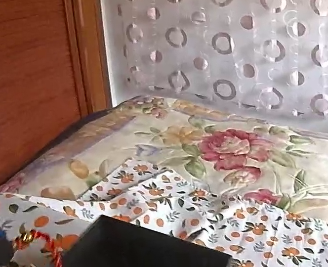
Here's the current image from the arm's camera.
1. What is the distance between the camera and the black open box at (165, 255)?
0.24 meters
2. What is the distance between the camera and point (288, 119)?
1.93 meters
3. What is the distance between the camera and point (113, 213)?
0.67 meters
